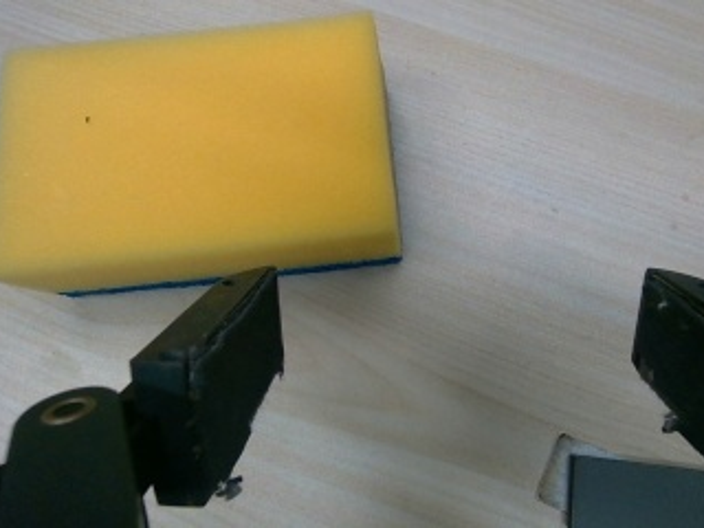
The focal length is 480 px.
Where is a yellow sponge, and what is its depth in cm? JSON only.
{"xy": [194, 166], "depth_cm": 12.7}
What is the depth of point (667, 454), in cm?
13.9
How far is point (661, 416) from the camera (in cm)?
14.2
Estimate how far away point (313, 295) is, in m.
0.153
